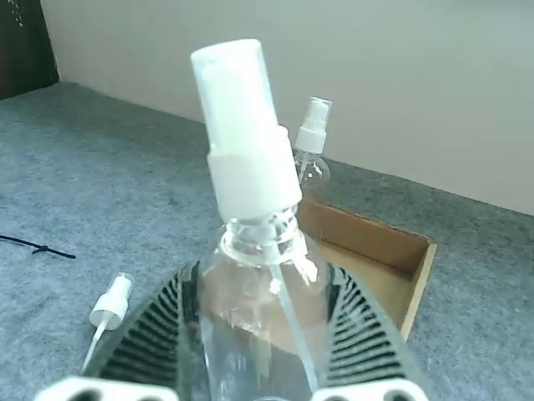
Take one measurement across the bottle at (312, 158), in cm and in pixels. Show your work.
Real size ≈ 8.4 cm
Edges: (311, 199), (314, 97)
Apparent size = √((314 − 311)² + (199 − 97)²) = 102 px
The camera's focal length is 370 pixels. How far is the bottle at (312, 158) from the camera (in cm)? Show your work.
Depth = focal length × real size ÷ apparent size = 370 × 8.4 ÷ 102 = 30.5 cm
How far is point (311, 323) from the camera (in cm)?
10.6
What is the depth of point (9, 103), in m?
0.610
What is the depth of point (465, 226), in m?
0.405
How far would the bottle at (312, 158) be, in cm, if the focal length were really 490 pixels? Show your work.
Depth = focal length × real size ÷ apparent size = 490 × 8.4 ÷ 102 = 40.4 cm
